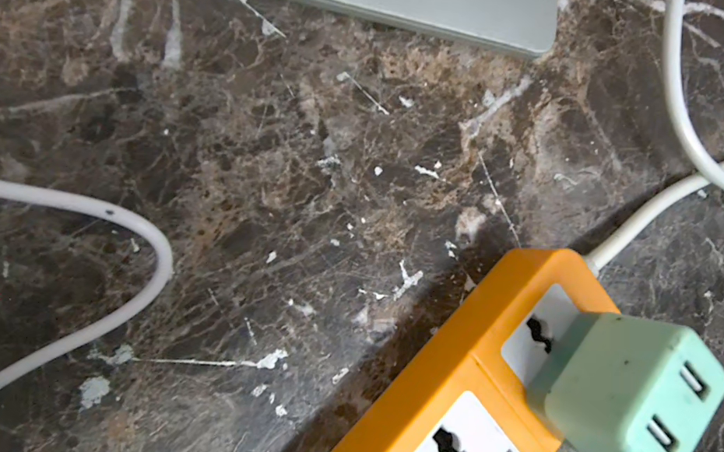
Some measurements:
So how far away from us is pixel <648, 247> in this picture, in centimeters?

Its depth is about 24.3 centimeters.

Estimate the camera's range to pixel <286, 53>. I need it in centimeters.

Around 19.6 centimeters.

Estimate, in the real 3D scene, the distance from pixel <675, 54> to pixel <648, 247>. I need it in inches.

I get 3.3 inches.

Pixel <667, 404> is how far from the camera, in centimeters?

14.5 centimeters from the camera.

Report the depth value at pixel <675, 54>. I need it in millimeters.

231 millimeters or so.

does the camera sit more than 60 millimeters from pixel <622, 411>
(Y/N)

Y

